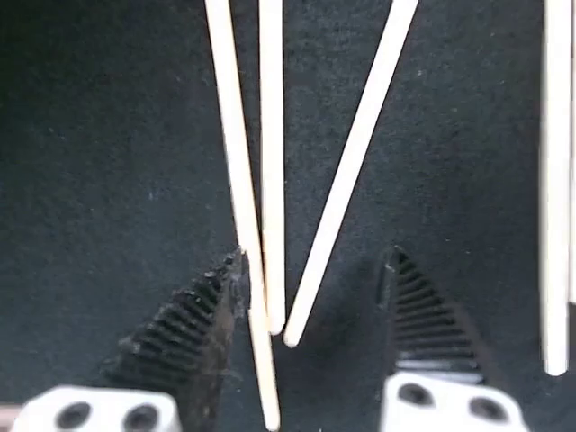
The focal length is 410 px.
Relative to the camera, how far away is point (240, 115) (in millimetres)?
116

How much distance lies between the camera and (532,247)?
13.8cm

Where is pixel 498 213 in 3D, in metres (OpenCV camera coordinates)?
(0.070, 0.001, 0.133)

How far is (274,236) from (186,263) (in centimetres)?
2.9

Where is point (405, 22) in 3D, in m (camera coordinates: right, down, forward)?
(0.033, -0.051, 0.112)

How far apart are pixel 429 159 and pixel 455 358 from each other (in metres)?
0.062

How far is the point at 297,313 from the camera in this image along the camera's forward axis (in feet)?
0.451

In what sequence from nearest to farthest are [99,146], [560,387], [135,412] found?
1. [135,412]
2. [99,146]
3. [560,387]

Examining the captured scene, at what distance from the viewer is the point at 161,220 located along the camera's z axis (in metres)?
0.124

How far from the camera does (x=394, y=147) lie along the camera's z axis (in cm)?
12.3

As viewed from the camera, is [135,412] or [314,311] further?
[314,311]

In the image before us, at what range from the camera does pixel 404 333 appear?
93 mm

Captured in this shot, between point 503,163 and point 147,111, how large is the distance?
108 millimetres

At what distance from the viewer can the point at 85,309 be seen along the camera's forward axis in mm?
130

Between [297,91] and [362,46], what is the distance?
0.021m

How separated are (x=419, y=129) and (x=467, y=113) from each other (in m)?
0.015

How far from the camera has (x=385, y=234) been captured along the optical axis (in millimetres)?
132

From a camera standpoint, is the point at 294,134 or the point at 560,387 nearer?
the point at 294,134

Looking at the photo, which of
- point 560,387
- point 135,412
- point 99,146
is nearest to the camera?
point 135,412

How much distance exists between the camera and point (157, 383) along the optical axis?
82 millimetres

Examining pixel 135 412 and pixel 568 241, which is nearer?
pixel 135 412

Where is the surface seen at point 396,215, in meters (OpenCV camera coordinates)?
(0.036, 0.002, 0.130)

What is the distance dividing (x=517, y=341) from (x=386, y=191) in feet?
0.262
